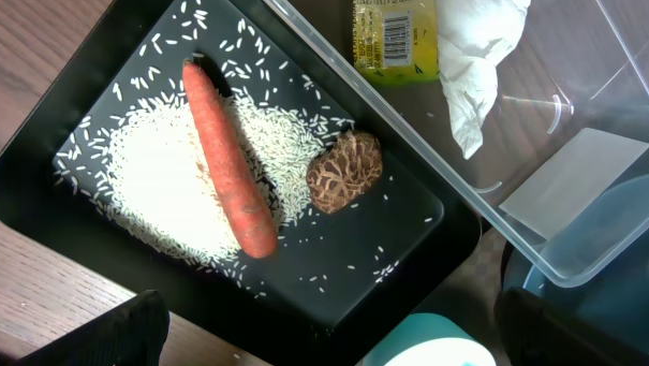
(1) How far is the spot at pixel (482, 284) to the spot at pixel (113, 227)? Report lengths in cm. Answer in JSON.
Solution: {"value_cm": 31.1}
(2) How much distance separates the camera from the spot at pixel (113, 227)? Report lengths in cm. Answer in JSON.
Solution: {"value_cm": 24.8}
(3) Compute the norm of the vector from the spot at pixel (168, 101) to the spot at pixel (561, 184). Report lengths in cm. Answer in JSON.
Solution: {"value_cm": 28.6}
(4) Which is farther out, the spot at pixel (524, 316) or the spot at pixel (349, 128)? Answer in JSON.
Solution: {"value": "spot at pixel (349, 128)"}
